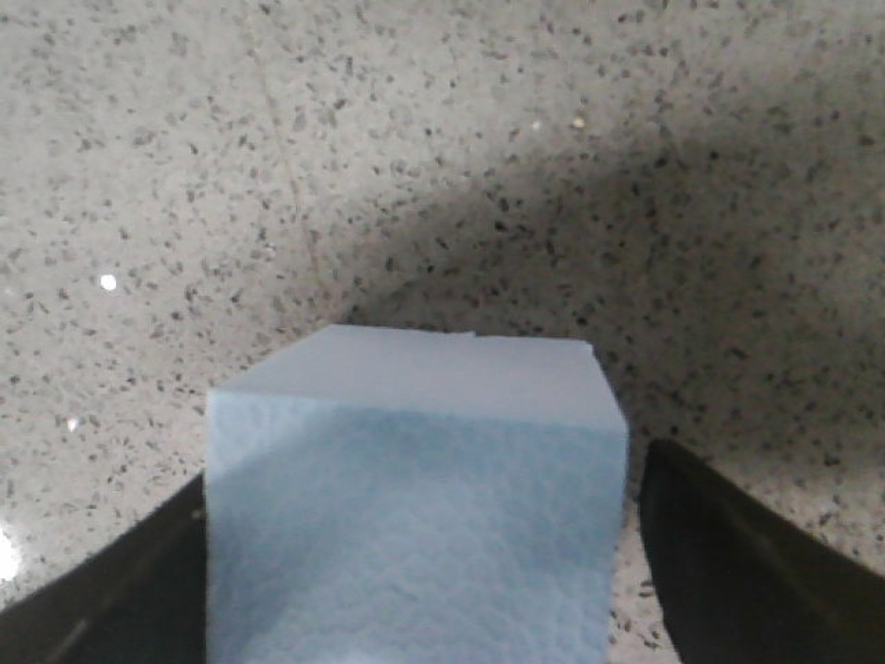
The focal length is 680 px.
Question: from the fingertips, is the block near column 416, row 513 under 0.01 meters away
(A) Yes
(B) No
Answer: (B)

